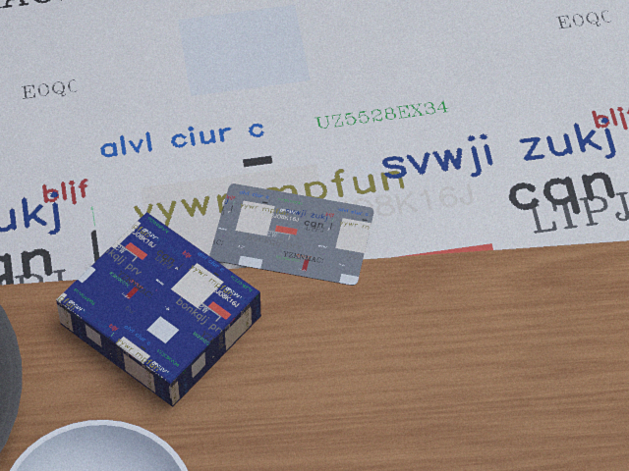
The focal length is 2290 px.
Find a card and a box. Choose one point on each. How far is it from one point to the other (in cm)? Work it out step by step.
Card: at (292, 234), depth: about 131.5 cm
Box: at (159, 308), depth: about 125.6 cm
Offset in the image plane: about 8.3 cm
Depth offset = 131.5 - 125.6 = 5.9 cm
Distance = sqrt(offset in the image plane^2 + depth offset^2) = sqrt(8.3^2 + 5.9^2) = 10.2 cm
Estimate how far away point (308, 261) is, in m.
1.30
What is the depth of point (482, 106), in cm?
136.7
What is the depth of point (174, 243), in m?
1.28
